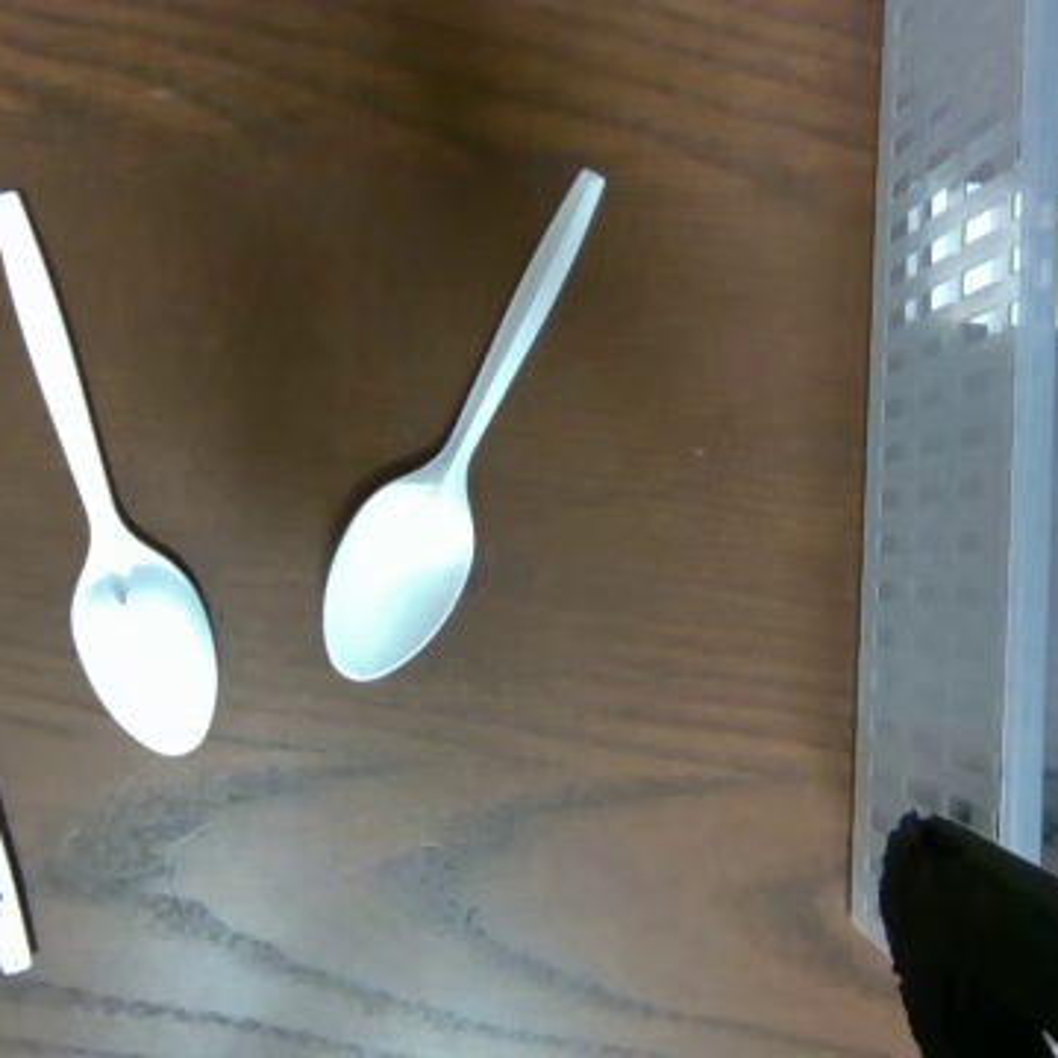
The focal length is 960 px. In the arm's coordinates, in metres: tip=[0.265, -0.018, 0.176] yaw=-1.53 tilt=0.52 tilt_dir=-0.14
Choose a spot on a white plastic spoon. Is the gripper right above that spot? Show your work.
White plastic spoon: pixel (142, 627)
Going straight down, the gripper lands at: (357, 681)
Offset right in the image ≈ -0.062 m
Offset up in the image ≈ 0.016 m
Image right, in the arm's axes = (cos(yaw), sin(yaw)) = (cos(-1.53), sin(-1.53)) = (0.041, -0.999)
Image up, in the arm's axes = (-sin(yaw), cos(yaw)) = (0.999, 0.041)
Move = offset right × image right + offset up × image up = -0.062 × (0.041, -0.999) + 0.016 × (0.999, 0.041) = (0.013, 0.063) m
Target = tip + move = (0.265, -0.018) + (0.013, 0.063) = (0.278, 0.045) m
Length of the move = √(0.013² + 0.063²) = 0.064 m
Lined up (within 0.02 m)? 0.064 ≥ 0.02, so no
